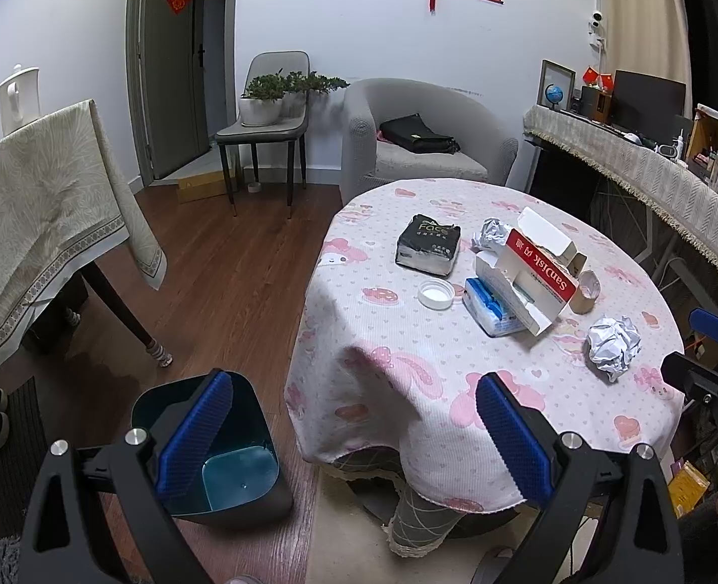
Which of the two, the pink cartoon cloth at (405, 370) or the black tissue pack at (427, 245), is further from the camera?
1) the pink cartoon cloth
2) the black tissue pack
Answer:
2
State how much farther from the camera the white lid at (436, 294) is than the open SanDisk box at (540, 275).
1) 1.6 inches
2) 3.2 inches
Answer:
1
The dark bin at (224, 456) is how far from the camera?
1) 54.5 inches
2) 84.5 inches
3) 22.7 inches
4) 35.2 inches
Answer:
3
Roughly how far is the dark bin at (224, 456) from the pink cartoon cloth at (405, 370) in the actual scene?
1) 6.6 inches
2) 12.4 inches
3) 23.3 inches
4) 3.5 inches
Answer:
3
Which is farther away in this picture, the grey armchair at (436, 167) or pixel (297, 491)?
1) the grey armchair at (436, 167)
2) pixel (297, 491)
Answer:
1
